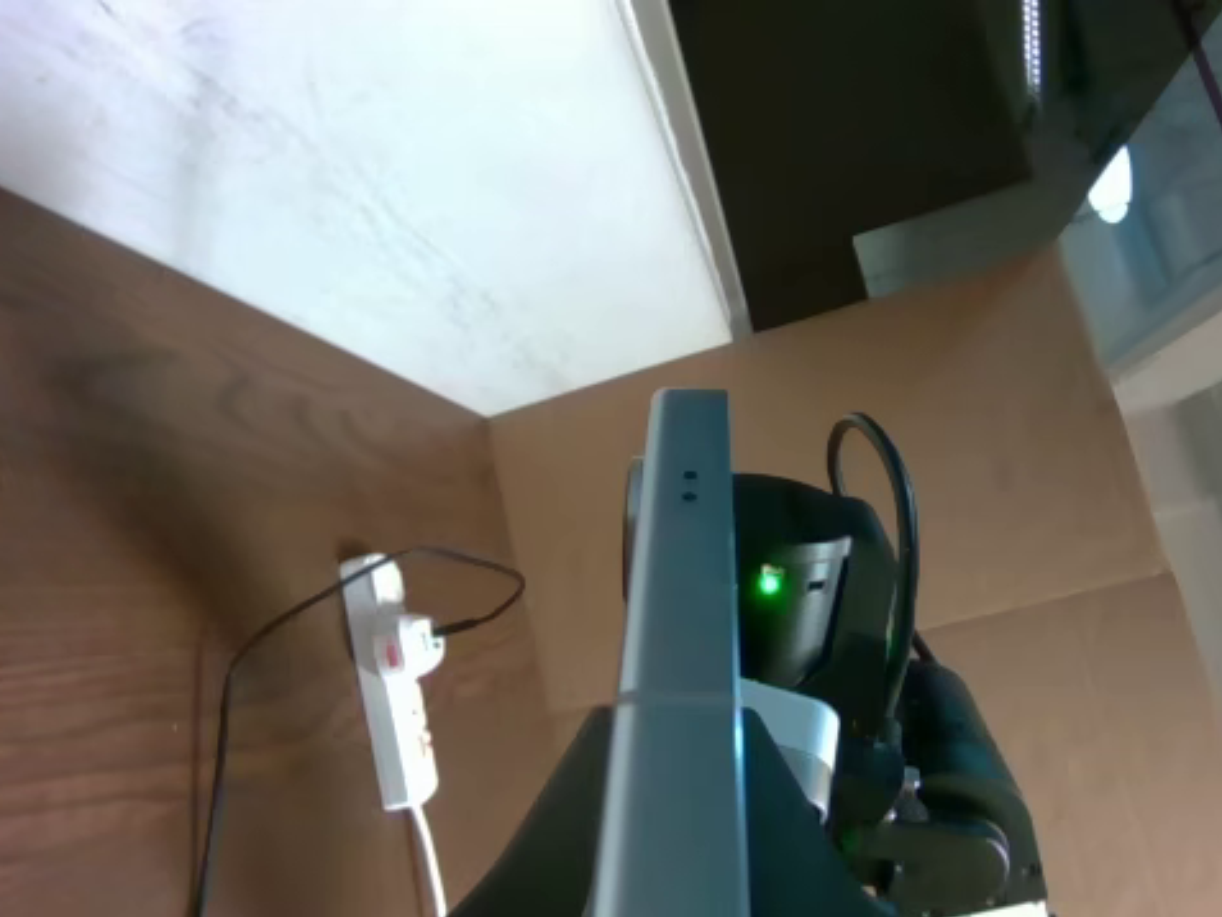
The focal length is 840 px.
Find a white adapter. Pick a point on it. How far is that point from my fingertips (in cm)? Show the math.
Where the fingertips would meet: pixel (657, 757), depth ~ 9.5 cm
White adapter: pixel (393, 639), depth ~ 66.5 cm
Forward = object depth - fingertip depth = 66.5 - 9.5 = 57.0 cm
Right of the fingertips ~ -21.7 cm
Down from the fingertips ~ 10.7 cm
Straight-line distance = sqrt(forward**2 + right**2 + down**2) = sqrt(57.0**2 + (-21.7)**2 + 10.7**2) = 61.9 cm
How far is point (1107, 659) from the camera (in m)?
0.924
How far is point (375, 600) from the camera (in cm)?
68.1
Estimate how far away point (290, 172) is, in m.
0.513
